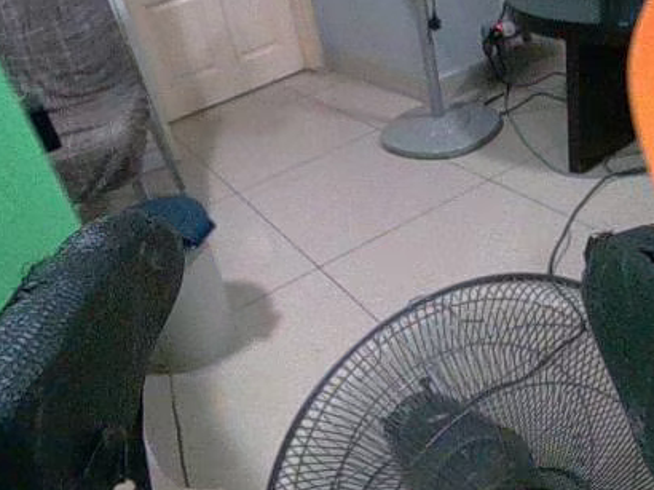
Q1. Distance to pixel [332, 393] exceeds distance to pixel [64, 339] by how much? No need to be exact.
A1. Roughly 54 cm farther from the camera.

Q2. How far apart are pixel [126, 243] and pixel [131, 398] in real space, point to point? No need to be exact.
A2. Somewhere around 2 cm.

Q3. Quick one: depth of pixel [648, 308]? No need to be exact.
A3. Approximately 8 cm.

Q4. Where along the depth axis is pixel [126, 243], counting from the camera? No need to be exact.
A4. It's about 8 cm away.

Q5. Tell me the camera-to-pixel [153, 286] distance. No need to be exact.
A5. It's roughly 9 cm from the lens.

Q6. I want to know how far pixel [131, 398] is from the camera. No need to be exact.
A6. Its depth is about 8 cm.

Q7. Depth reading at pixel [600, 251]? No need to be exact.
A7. Looks like 9 cm.

